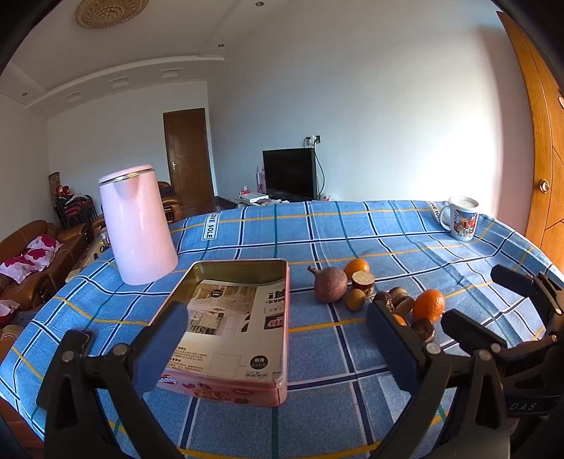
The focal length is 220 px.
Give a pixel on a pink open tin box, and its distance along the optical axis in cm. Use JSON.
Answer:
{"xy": [246, 328], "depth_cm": 25.0}

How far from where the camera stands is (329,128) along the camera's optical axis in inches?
61.83

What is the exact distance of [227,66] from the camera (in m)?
2.623

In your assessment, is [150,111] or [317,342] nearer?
[317,342]

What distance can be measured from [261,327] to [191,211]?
4.122 metres

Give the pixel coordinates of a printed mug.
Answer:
[462,217]

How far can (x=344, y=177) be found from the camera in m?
1.618

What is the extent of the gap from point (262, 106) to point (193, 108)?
2.351 metres

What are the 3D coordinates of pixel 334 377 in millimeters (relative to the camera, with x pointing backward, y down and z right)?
(-175, 132, 58)

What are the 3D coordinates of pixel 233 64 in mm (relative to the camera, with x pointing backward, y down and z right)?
(-2466, -2760, -664)

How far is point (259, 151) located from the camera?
2.594 metres

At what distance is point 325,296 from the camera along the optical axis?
268 millimetres

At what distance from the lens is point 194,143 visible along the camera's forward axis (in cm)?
392.0

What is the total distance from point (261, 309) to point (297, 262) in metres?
0.135

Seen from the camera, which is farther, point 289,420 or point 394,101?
point 394,101

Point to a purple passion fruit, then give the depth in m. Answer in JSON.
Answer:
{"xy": [330, 284], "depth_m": 0.264}

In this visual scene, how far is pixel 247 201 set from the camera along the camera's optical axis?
7.496 ft

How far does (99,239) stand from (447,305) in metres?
2.286

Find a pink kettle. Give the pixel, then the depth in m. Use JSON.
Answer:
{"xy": [138, 226], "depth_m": 0.327}

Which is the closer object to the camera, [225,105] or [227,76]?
[227,76]

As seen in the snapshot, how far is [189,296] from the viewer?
0.987 feet
